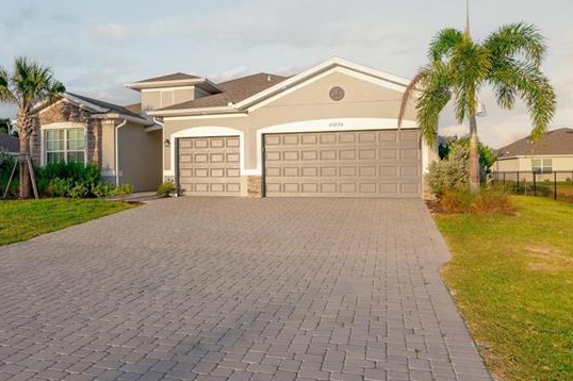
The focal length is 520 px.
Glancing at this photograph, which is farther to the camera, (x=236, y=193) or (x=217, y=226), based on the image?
(x=236, y=193)

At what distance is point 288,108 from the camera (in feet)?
67.7

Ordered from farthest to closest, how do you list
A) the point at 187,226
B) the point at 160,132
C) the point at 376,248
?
the point at 160,132 → the point at 187,226 → the point at 376,248

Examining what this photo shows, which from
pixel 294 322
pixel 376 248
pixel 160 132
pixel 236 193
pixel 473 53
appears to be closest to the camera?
pixel 294 322

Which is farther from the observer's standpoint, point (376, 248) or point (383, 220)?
point (383, 220)

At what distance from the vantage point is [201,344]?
5.36 m

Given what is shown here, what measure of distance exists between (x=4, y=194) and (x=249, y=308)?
18.1 m

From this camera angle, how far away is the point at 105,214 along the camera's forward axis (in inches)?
632

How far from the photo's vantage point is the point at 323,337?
575 cm

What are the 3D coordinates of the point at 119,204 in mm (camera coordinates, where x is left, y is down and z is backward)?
(5918, 517, -17912)

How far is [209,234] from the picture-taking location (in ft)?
42.8

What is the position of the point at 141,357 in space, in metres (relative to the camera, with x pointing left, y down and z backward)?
(1.39, 1.58, -4.89)

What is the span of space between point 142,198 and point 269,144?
5678mm

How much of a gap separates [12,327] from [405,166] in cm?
1632

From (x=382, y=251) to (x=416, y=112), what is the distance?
31.0 ft

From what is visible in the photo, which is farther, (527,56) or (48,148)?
(48,148)

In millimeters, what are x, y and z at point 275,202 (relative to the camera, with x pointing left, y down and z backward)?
(488, 420, -19090)

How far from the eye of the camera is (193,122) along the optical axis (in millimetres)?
21481

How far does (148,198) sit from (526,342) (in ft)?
56.7

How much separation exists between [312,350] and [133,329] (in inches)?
77.4

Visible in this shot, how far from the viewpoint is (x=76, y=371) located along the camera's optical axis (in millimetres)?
4442

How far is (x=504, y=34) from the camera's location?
18107 mm

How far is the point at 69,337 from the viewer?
5331mm
